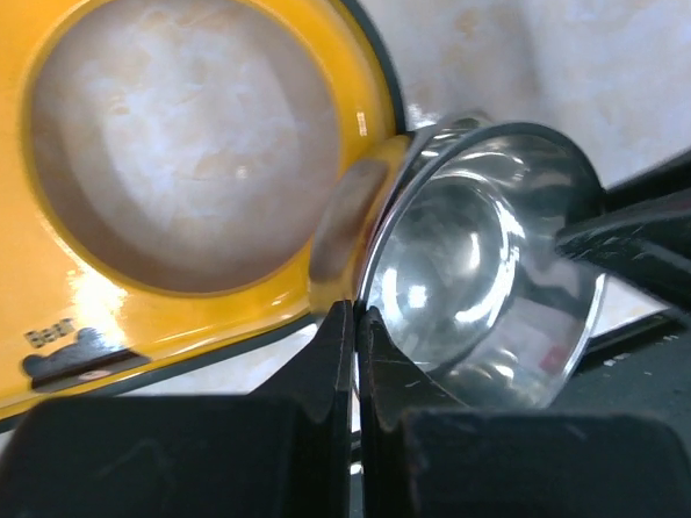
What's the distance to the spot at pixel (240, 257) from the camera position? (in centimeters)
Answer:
about 24.8 cm
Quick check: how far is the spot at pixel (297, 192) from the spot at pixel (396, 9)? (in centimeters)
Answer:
about 10.8 cm
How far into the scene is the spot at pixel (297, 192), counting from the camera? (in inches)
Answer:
about 9.7 in
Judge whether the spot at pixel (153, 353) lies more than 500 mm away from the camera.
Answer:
no
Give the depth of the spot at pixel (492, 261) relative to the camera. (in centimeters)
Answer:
about 22.3 cm
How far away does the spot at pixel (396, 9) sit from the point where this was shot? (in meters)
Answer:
about 0.235 m
